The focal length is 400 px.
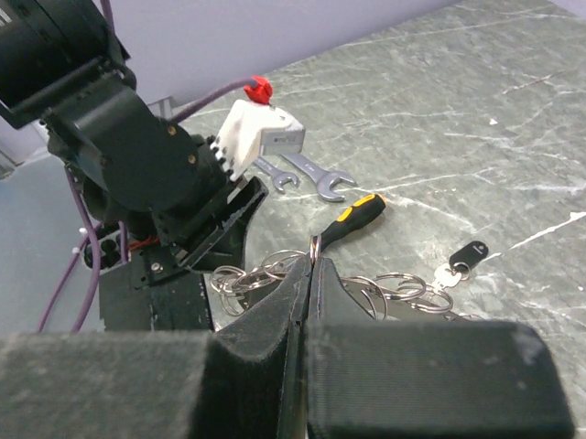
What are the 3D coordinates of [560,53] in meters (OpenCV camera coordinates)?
(0.418, -0.260, 0.576)

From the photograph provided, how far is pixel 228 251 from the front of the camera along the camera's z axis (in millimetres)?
379

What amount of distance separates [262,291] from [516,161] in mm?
352

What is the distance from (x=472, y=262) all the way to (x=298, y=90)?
1.374 ft

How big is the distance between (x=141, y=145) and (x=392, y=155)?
1.228 ft

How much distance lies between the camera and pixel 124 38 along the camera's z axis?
2.122 feet

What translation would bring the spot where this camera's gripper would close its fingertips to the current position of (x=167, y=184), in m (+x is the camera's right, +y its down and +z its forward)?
(-0.085, -0.040, 0.103)

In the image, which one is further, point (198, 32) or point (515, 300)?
point (198, 32)

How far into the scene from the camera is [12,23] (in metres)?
0.23

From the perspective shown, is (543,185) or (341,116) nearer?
(543,185)

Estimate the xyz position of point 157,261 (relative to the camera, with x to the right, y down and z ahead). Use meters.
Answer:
(-0.166, 0.051, 0.509)

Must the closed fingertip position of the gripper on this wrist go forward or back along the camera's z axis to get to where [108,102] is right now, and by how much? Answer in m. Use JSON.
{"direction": "forward", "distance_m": 0.075}

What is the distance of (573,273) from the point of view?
374 mm

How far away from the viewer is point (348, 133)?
0.58 metres

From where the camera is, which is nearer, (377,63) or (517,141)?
(517,141)

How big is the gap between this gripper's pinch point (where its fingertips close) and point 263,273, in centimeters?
31.3

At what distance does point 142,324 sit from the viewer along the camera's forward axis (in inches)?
18.26

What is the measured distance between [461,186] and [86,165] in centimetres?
40.0

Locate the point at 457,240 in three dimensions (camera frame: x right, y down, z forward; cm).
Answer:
(18.5, 2.4, 43.0)

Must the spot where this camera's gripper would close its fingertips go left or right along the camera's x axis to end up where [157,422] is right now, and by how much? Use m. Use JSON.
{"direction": "left", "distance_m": 0.019}

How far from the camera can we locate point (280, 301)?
0.330 feet

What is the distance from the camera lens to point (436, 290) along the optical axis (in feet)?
1.32

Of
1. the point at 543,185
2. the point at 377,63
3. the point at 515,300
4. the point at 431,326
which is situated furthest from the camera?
the point at 377,63

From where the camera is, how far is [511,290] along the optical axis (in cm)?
38.1

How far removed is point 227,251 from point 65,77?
189 mm

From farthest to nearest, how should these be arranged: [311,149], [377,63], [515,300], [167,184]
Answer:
1. [377,63]
2. [311,149]
3. [515,300]
4. [167,184]

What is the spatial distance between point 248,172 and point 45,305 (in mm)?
306
